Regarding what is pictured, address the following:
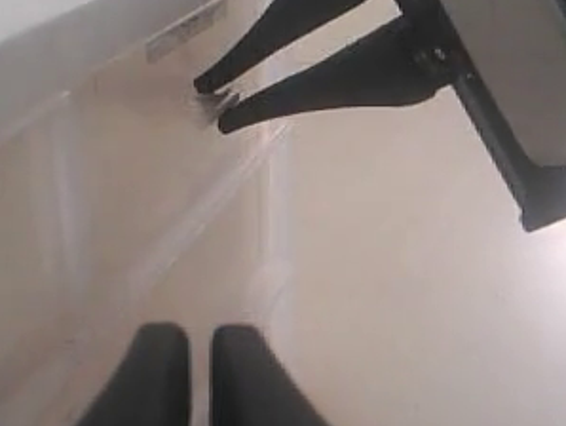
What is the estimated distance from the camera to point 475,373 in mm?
464

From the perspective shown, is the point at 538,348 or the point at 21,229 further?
the point at 538,348

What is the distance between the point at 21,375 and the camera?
0.228 metres

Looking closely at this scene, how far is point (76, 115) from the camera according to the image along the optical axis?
23.5 centimetres

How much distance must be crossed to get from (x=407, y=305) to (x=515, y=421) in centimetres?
10.2

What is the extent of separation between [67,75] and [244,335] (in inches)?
4.68

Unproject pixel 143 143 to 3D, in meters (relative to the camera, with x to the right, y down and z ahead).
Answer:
(-0.041, -0.020, 0.273)

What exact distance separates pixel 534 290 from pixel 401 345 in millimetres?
91

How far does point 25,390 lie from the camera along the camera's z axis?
9.07 inches

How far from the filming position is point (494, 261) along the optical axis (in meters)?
0.557

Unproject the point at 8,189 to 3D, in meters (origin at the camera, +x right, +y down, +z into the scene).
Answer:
(-0.064, -0.005, 0.213)

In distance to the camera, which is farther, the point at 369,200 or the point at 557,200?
the point at 369,200

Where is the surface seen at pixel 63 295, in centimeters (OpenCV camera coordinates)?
(-5.7, 2.2, 24.1)

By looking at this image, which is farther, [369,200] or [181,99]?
[369,200]

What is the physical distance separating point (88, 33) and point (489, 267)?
380 mm

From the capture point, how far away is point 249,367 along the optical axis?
0.335ft

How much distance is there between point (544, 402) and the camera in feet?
1.459

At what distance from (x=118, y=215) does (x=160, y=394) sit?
0.569ft

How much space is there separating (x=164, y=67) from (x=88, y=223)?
0.058m

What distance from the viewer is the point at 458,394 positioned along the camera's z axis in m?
0.450

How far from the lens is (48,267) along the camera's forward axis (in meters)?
0.233
